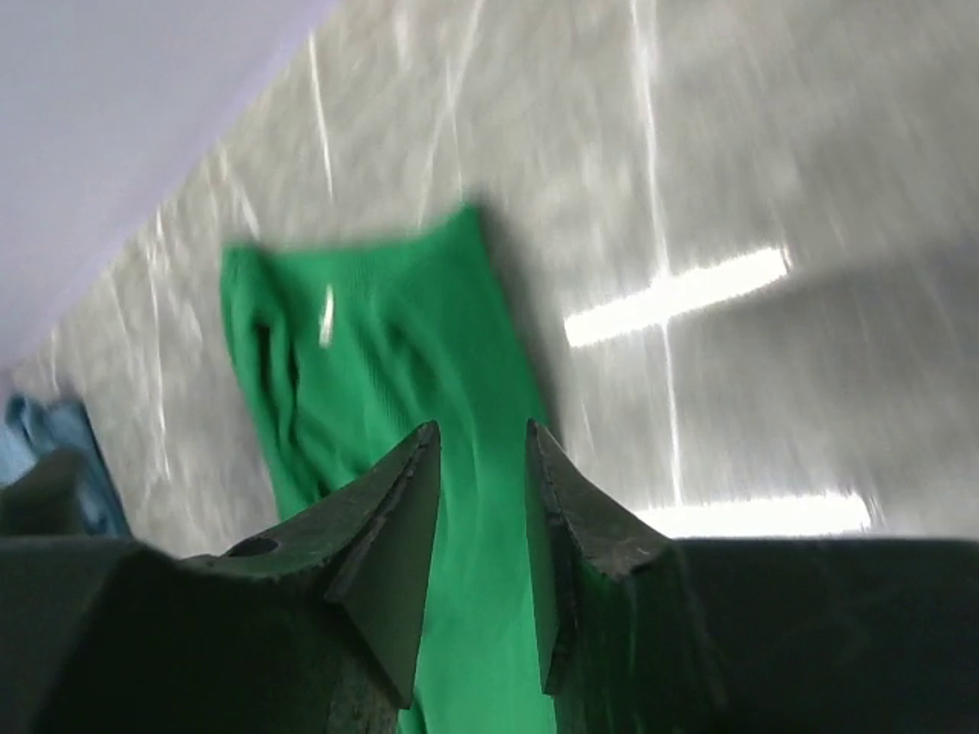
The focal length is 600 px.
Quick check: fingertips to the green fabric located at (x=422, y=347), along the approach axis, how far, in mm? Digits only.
70
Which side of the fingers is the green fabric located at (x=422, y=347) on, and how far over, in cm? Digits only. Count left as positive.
2.5
